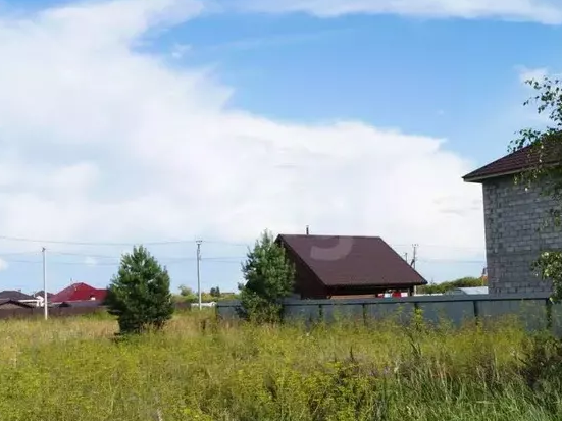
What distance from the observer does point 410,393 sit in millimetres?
6516

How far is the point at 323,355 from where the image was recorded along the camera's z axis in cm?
864

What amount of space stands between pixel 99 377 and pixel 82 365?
442 millimetres

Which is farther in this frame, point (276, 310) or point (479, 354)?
point (276, 310)

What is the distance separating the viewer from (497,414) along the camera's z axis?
579 centimetres

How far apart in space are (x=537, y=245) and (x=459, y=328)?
17.5ft

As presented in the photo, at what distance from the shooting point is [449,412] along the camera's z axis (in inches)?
233

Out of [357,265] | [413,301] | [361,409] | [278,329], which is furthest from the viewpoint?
[357,265]

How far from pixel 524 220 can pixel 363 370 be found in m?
13.0

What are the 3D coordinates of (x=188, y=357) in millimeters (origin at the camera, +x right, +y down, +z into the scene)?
(-1414, 2234, 10966)

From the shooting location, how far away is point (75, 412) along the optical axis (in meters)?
6.06

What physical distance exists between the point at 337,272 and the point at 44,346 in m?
17.6

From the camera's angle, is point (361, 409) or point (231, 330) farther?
point (231, 330)

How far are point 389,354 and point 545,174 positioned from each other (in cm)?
261

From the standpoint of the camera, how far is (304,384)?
20.4 feet

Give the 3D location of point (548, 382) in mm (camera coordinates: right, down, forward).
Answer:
(2397, 1549, 6521)

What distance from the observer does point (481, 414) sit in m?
5.80

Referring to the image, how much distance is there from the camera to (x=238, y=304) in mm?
26449

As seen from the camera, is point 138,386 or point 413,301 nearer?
point 138,386

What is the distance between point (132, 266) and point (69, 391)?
52.9ft

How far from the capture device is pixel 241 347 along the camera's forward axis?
12.4 m

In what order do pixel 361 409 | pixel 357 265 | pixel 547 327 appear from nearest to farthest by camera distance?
pixel 361 409 < pixel 547 327 < pixel 357 265

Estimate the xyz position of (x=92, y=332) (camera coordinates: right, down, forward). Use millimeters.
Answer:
(-6000, 3892, 22872)
